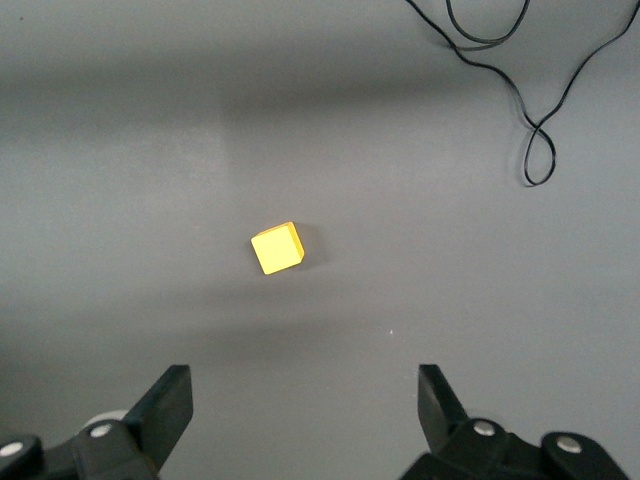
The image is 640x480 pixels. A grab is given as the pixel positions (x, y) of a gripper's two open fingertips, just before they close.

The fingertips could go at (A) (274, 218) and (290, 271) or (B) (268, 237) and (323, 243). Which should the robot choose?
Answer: A

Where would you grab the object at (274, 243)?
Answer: [[248, 250], [313, 243]]

